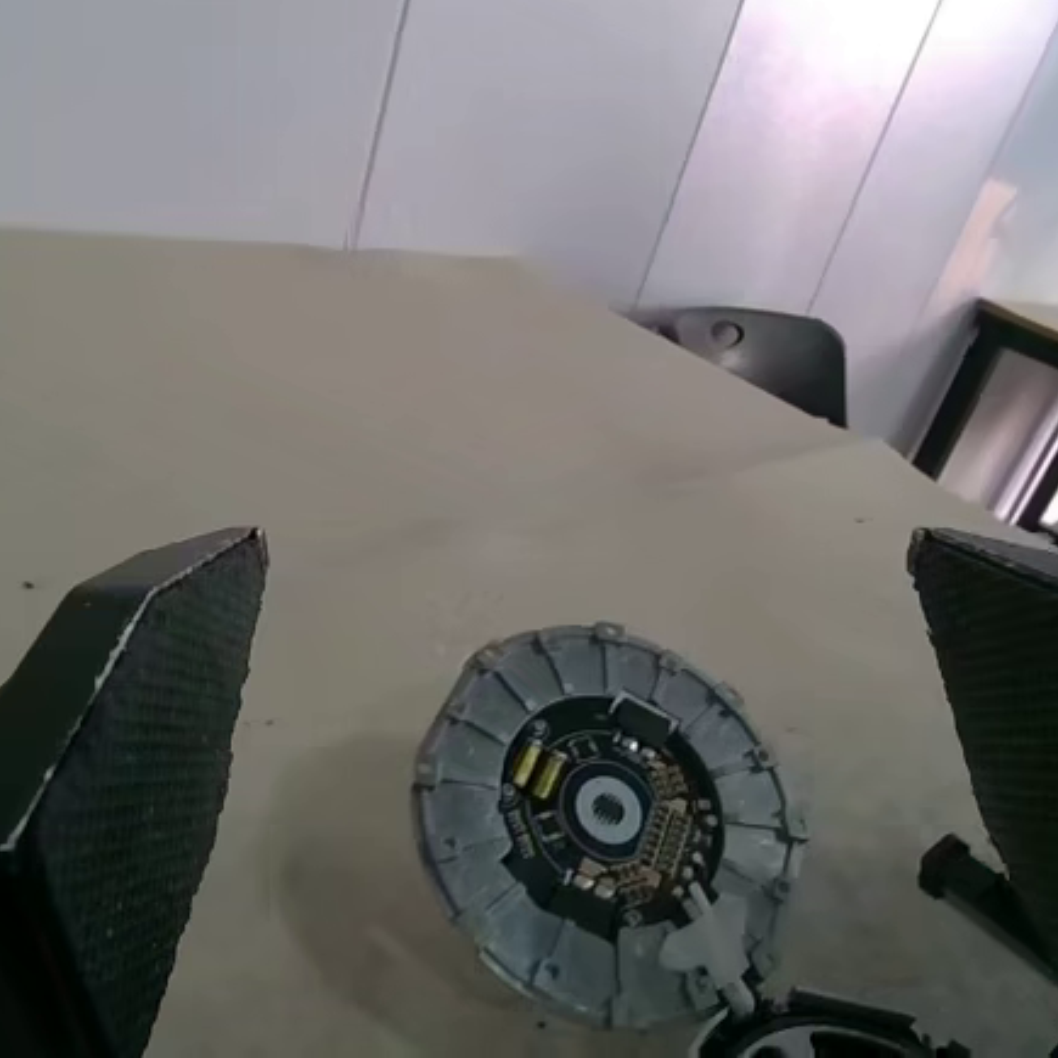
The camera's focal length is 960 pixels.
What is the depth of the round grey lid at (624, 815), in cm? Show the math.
Actual size ~ 7.1 cm
Opposite edges: (442, 903), (765, 748)
Size in the image = sqrt((765 - 442)**2 + (903 - 748)**2) = 358 px
Depth = focal length * actual size / size in the image = 960 * 7.1 / 358 = 19.0 cm
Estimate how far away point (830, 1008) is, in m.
0.156
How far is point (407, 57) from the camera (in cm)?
67.5
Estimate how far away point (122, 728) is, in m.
0.068
